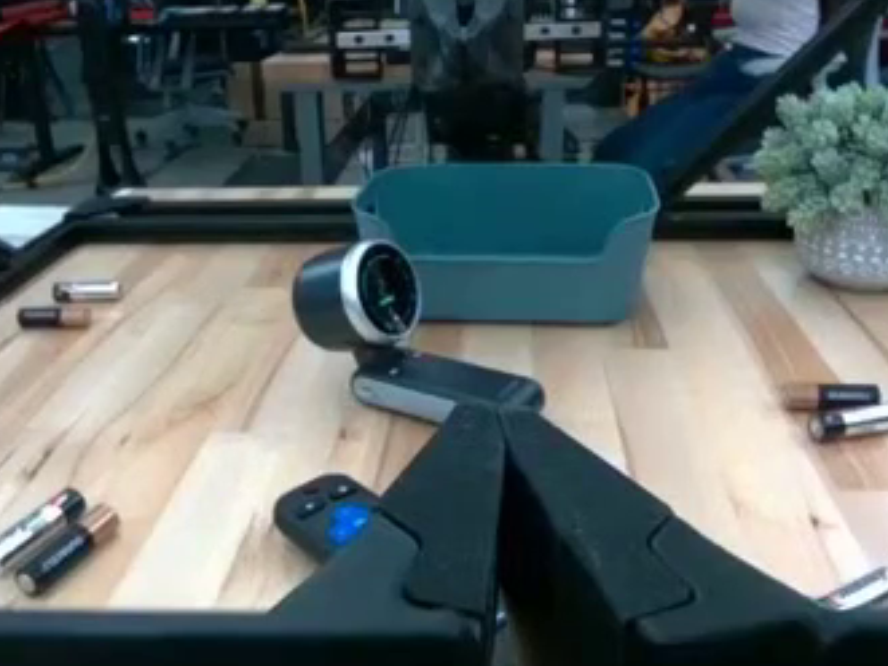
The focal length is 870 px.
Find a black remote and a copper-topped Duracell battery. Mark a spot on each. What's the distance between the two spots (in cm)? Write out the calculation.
Black remote: at (323, 514), depth ~ 36.6 cm
Copper-topped Duracell battery: at (79, 538), depth ~ 37.1 cm
Difference in the image plane ~ 10.6 cm
Depth difference = 37.1 - 36.6 = 0.5 cm
Straight-line distance = sqrt(difference in the image plane**2 + depth difference**2) = sqrt(10.6**2 + 0.5**2) = 10.6 cm
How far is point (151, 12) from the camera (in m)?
4.025
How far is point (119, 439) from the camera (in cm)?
46.8
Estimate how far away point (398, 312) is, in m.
0.484
